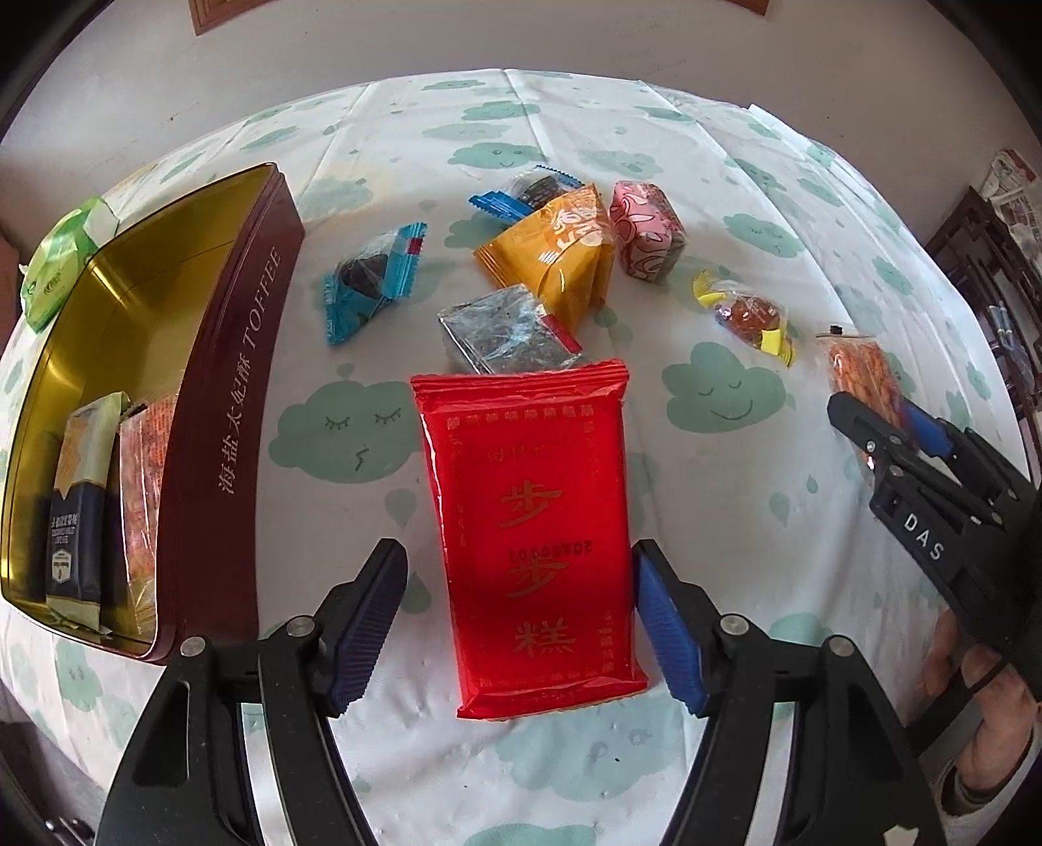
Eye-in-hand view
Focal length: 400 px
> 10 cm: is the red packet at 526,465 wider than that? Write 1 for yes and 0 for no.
0
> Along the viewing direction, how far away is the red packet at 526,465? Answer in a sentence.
The estimated depth of the red packet at 526,465 from the camera is 11 cm.
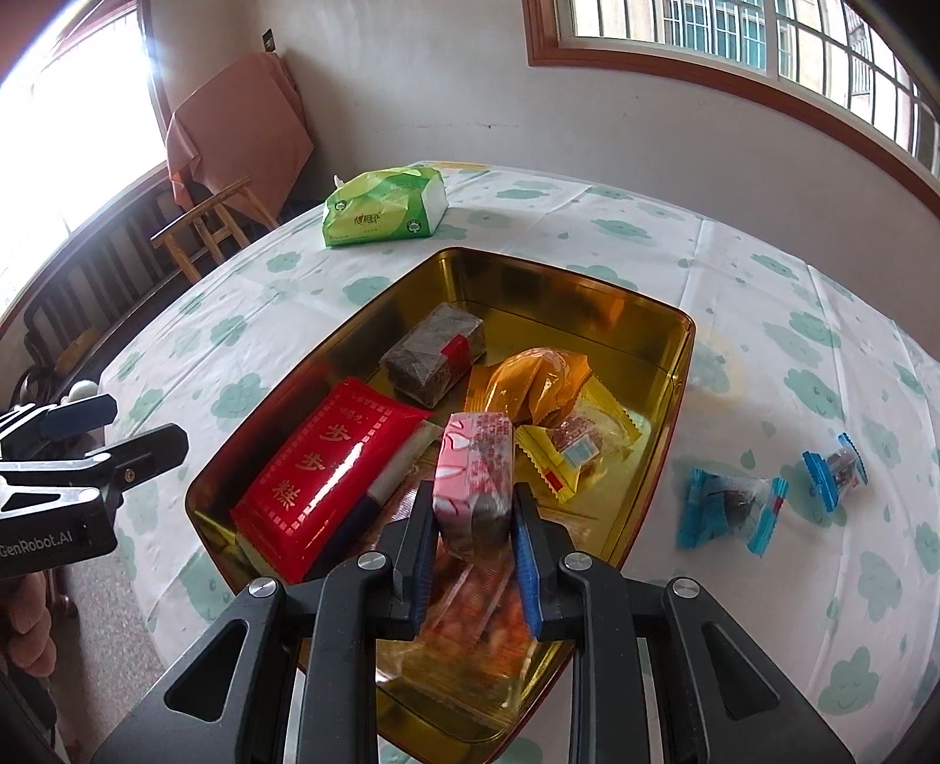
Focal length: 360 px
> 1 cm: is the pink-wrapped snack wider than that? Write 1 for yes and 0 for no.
1
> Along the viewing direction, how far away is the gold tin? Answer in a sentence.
The estimated depth of the gold tin from the camera is 21 cm.
